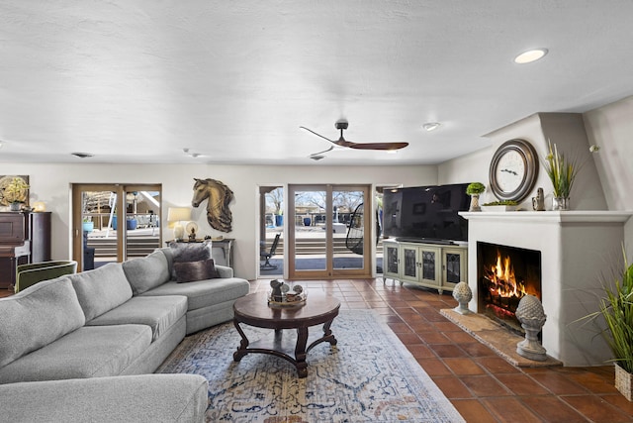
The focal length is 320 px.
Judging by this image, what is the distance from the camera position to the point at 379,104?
2795 millimetres

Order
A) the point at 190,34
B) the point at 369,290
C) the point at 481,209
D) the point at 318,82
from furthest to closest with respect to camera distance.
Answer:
1. the point at 369,290
2. the point at 481,209
3. the point at 318,82
4. the point at 190,34

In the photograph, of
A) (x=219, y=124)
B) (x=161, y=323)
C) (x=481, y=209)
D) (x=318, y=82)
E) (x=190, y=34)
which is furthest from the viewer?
(x=481, y=209)

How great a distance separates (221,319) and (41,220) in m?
4.37

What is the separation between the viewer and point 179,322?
127 inches

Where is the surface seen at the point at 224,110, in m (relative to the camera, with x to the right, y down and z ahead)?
(-0.86, -0.94, 2.95)

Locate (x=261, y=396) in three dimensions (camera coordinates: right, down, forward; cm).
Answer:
(-40, 134, 231)

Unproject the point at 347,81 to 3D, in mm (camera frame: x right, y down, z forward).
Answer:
(226, -941, 2307)

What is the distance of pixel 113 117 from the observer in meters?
3.13

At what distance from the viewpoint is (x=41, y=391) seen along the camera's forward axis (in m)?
1.48

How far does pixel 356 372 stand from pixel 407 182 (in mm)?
4492

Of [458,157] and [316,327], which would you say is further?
[458,157]

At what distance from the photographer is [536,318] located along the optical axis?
2.79 m

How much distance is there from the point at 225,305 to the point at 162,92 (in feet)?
7.97

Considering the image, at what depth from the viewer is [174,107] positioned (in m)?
2.87

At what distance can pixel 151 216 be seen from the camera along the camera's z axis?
6.34 m

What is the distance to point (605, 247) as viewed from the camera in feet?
9.03

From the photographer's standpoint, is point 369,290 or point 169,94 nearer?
point 169,94

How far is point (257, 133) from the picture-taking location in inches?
148

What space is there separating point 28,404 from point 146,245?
5.36m

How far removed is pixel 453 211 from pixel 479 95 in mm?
2772

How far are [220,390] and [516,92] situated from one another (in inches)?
129

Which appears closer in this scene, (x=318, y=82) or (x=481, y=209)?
(x=318, y=82)
